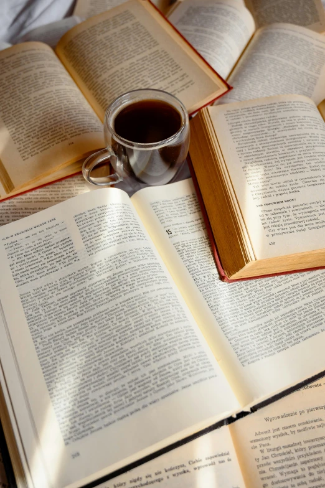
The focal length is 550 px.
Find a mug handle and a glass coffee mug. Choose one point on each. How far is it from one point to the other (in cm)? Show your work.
Mug handle: pixel (95, 162), depth ≈ 55.1 cm
Glass coffee mug: pixel (142, 139), depth ≈ 53.3 cm
Gap across the image ≈ 5.1 cm
Depth gap = 55.1 - 53.3 = 1.8 cm
Distance = sqrt(gap across the image^2 + depth gap^2) = sqrt(5.1^2 + 1.8^2) = 5.4 cm
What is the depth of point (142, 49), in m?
0.638
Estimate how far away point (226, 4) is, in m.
0.695
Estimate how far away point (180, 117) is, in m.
0.534
